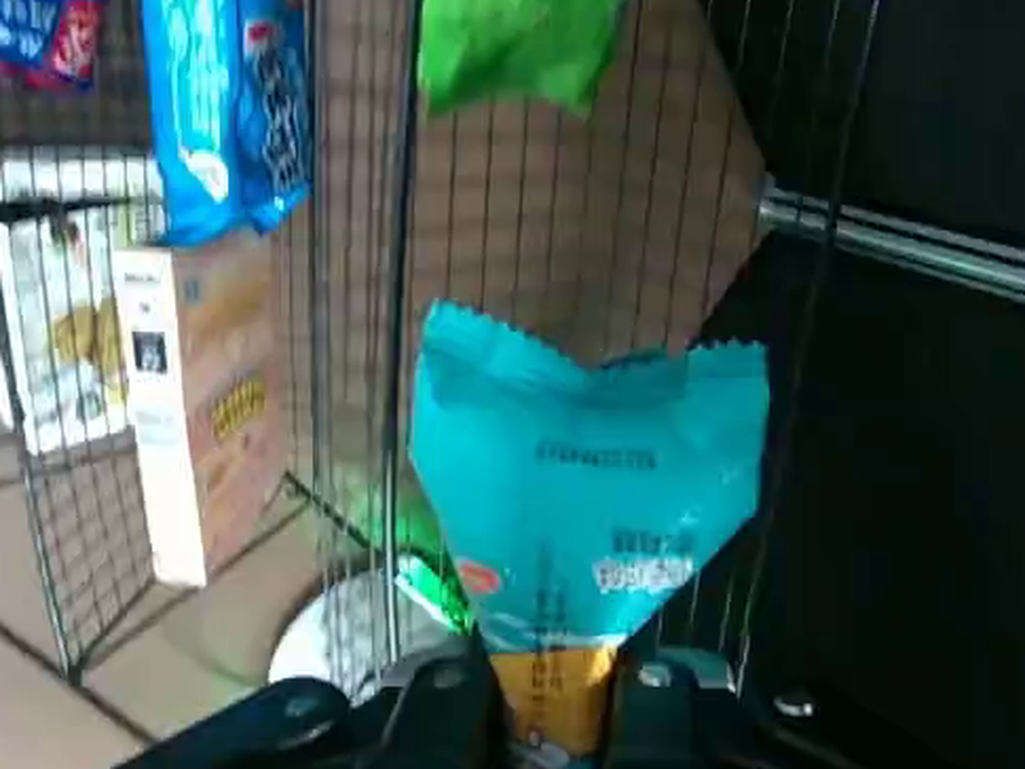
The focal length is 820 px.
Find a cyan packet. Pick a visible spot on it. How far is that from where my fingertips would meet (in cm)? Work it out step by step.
Where the fingertips would meet: at (575, 605), depth ~ 15.6 cm
Cyan packet: at (586, 497), depth ~ 13.0 cm
Forward = object depth - fingertip depth = 13.0 - 15.6 = -2.6 cm
Right of the fingertips ~ 0.3 cm
Down from the fingertips ~ -2.6 cm
Total distance = sqrt(forward**2 + right**2 + down**2) = sqrt((-2.6)**2 + 0.3**2 + (-2.6)**2) = 3.7 cm
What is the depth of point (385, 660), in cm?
63.9
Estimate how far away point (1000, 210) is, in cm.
80.8
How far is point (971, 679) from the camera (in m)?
0.67
